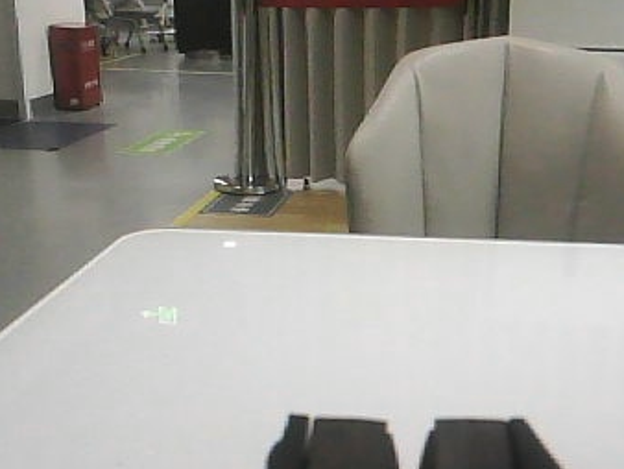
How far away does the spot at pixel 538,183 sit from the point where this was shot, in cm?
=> About 136.7 centimetres.
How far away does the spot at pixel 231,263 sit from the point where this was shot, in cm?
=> About 85.4 centimetres.
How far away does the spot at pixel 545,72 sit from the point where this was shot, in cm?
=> About 136.9 centimetres.
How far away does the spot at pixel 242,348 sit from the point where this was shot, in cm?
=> About 66.8 centimetres.
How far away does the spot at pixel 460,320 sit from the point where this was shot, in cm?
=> About 71.3 centimetres.
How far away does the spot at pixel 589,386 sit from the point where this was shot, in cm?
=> About 59.7 centimetres.
